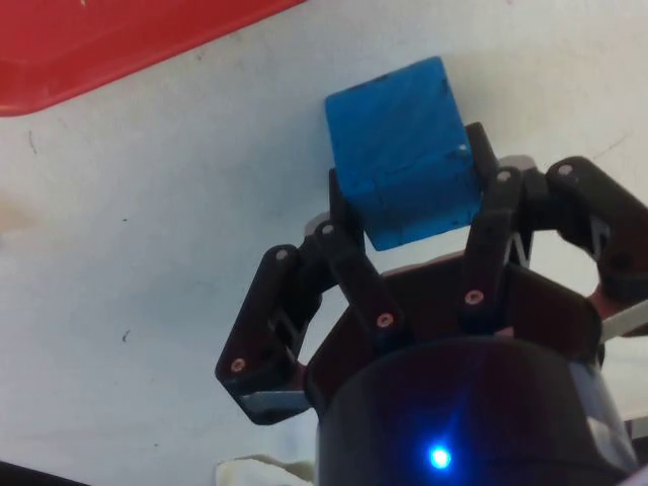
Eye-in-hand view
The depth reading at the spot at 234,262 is 0.339m.
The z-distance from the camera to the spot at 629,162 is 0.309m.
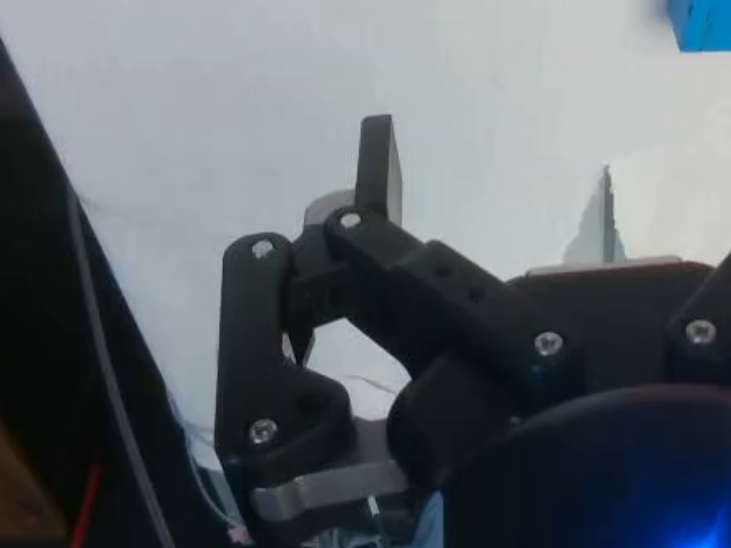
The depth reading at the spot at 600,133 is 0.658m.
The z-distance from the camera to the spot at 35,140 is 1.426m.
